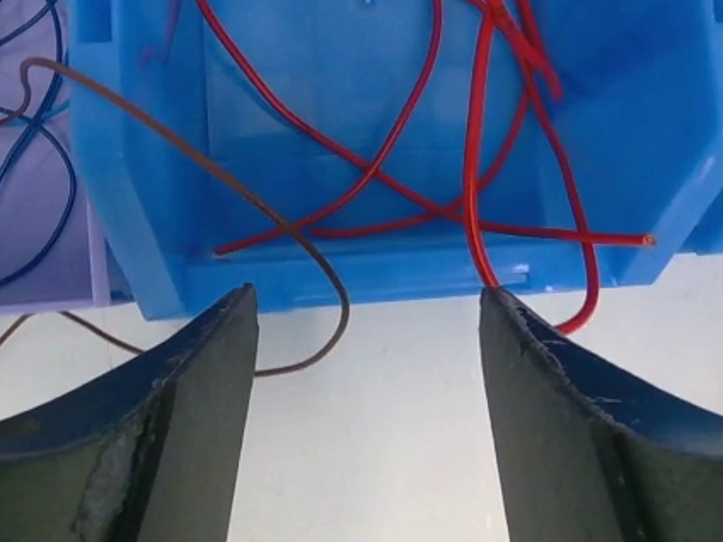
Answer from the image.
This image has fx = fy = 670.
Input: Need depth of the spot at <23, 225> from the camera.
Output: 23.6 cm
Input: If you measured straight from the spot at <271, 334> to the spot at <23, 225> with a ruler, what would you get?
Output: 9.7 cm
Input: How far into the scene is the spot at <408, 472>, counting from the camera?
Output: 24.4 cm
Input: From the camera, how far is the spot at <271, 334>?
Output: 24.2 cm
